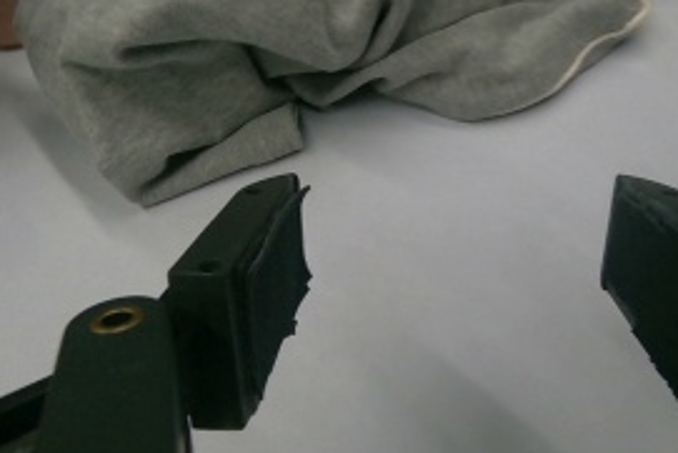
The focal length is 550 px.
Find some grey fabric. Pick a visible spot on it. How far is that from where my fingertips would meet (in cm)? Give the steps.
Where the fingertips would meet: pixel (454, 229), depth: about 11.2 cm
Grey fabric: pixel (218, 11), depth: about 16.7 cm
Forward = object depth - fingertip depth = 16.7 - 11.2 = 5.5 cm
Right of the fingertips: about -6.8 cm
Down from the fingertips: about -6.4 cm
Distance = sqrt(forward^2 + right^2 + down^2) = sqrt(5.5^2 + (-6.8)^2 + (-6.4)^2) = 10.8 cm
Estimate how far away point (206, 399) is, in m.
0.074
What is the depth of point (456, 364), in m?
0.141
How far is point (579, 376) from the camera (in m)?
0.134
